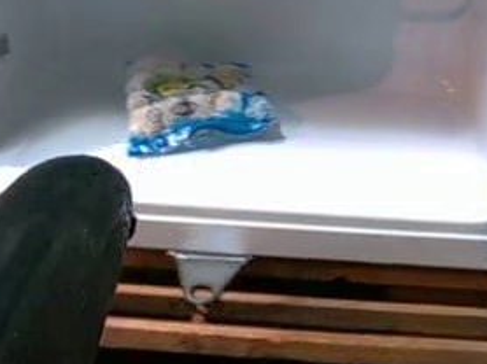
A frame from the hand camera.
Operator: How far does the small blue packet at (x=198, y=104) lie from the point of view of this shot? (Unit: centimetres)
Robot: About 49.9 cm
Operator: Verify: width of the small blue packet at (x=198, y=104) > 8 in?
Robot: No
